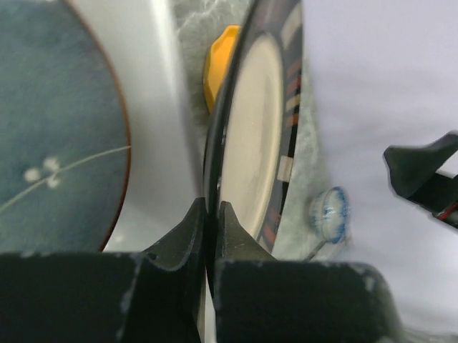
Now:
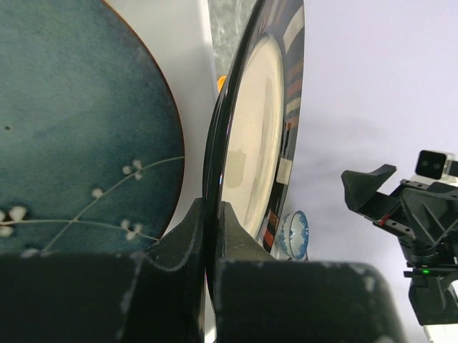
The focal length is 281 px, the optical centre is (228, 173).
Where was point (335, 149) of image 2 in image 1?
[382, 110]
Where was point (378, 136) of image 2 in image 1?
[442, 89]
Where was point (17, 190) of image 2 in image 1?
out of view
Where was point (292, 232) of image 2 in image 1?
[327, 211]
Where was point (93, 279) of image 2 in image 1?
on the gripper
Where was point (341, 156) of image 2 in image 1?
[390, 118]
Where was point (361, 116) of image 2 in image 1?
[418, 64]
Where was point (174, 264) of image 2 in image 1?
on the gripper
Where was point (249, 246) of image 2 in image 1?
on the gripper
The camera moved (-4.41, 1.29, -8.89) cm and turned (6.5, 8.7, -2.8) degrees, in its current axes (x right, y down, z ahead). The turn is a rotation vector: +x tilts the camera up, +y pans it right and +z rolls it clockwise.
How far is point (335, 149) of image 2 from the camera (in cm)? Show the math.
Same point in image 1: (382, 110)
Lens distortion: small
Without the rotation = (382, 110) rotated by (-6.5, -8.7, 2.8) degrees = (330, 152)
Parallax in x = 330 - 335 = -5 px, too small to triangulate
Estimated depth ≈ 73.5 cm
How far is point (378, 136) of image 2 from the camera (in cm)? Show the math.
Same point in image 1: (442, 89)
Lens distortion: small
Without the rotation = (442, 89) rotated by (-6.5, -8.7, 2.8) degrees = (380, 137)
Parallax in x = 380 - 378 = 2 px, too small to triangulate
Estimated depth ≈ 67.2 cm
